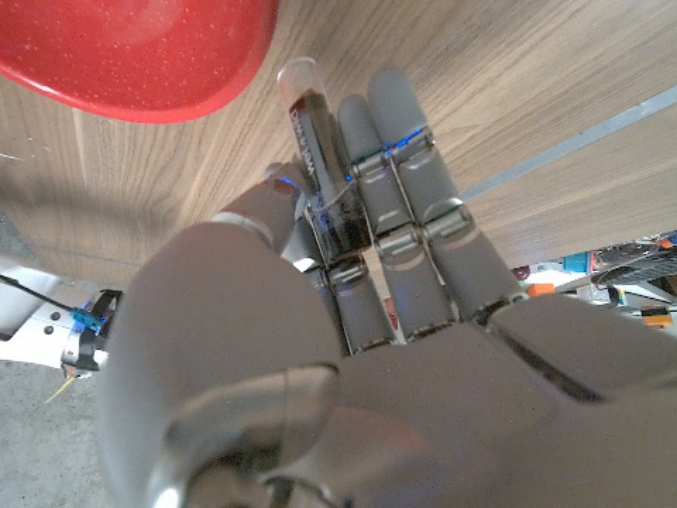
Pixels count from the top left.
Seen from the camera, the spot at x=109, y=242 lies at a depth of 472 mm.
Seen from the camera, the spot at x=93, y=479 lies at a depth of 613 mm.
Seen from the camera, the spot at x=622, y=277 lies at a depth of 953 mm.
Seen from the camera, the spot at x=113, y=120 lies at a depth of 243 mm.
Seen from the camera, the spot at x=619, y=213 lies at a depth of 394 mm.
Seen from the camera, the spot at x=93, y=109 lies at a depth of 161 mm.
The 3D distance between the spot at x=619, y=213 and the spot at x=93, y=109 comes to 503 mm.
